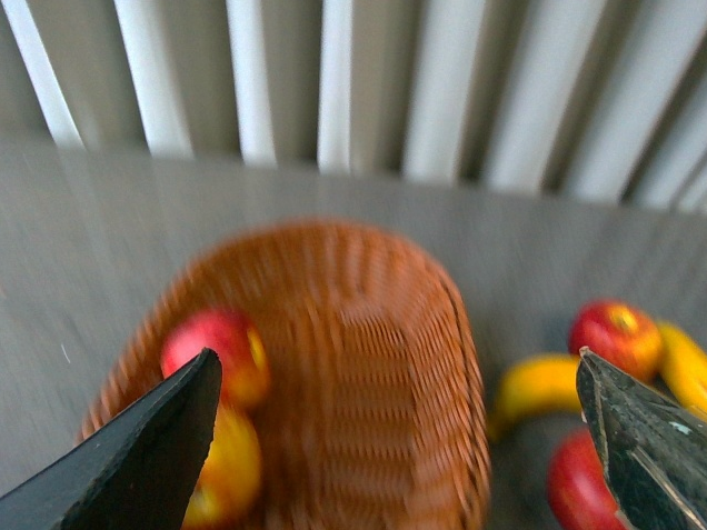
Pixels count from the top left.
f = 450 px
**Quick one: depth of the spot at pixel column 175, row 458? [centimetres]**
roughly 7.9 centimetres

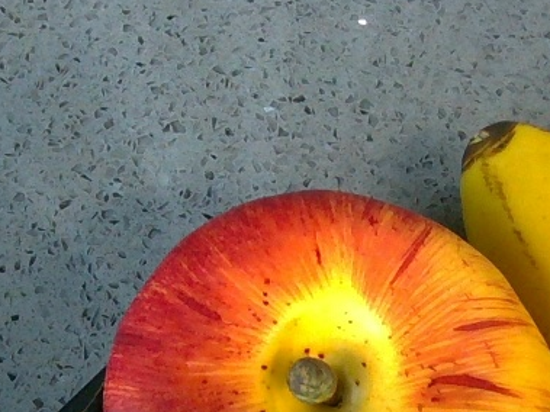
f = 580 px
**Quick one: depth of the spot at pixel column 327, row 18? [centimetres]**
roughly 17.5 centimetres

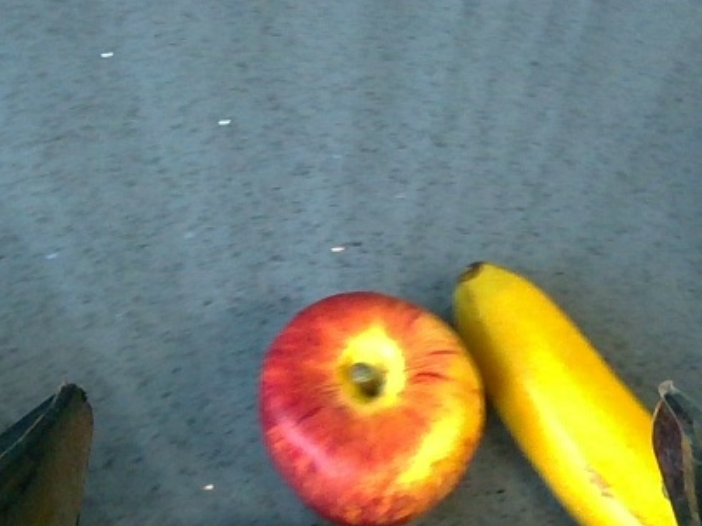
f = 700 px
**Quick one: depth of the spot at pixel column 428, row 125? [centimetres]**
roughly 34.0 centimetres

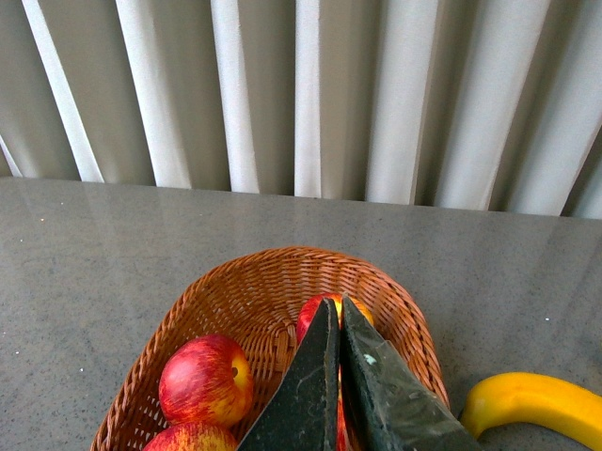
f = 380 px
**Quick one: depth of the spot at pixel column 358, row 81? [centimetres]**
roughly 57.2 centimetres

